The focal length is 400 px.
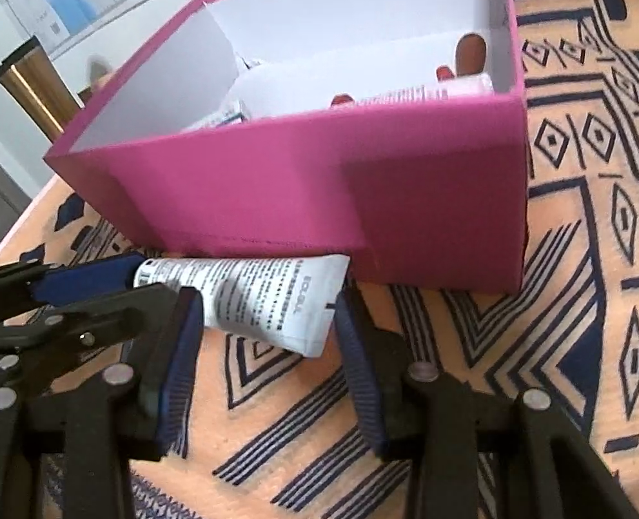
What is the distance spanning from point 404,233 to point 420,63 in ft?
0.647

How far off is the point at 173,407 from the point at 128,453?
0.048ft

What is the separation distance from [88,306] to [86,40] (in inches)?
24.06

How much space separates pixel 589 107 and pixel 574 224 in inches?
3.73

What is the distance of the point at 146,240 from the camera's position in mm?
273

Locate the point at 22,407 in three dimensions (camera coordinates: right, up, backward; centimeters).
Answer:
(-5.9, -3.4, -6.1)

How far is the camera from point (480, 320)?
16.1cm

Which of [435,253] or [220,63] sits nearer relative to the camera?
[435,253]

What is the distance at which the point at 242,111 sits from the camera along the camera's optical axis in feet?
0.844

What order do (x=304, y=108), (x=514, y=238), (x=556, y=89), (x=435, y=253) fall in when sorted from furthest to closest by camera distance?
(x=304, y=108)
(x=556, y=89)
(x=435, y=253)
(x=514, y=238)

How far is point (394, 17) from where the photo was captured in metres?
0.291

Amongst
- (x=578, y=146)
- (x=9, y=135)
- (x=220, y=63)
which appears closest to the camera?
(x=578, y=146)

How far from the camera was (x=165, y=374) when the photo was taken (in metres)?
0.078

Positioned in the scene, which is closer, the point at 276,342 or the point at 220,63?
the point at 276,342

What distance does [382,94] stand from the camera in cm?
27.5

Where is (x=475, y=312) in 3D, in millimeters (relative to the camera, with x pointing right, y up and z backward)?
(69, -25, -165)

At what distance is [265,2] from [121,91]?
0.160 metres

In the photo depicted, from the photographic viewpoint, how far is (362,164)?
0.125 meters

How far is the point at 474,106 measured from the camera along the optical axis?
0.090 m

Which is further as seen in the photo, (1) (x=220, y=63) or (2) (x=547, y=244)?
(1) (x=220, y=63)

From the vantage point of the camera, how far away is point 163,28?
0.297 metres

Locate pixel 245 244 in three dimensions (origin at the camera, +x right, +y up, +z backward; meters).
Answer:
(-0.040, 0.008, -0.211)

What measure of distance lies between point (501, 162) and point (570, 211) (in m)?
0.099
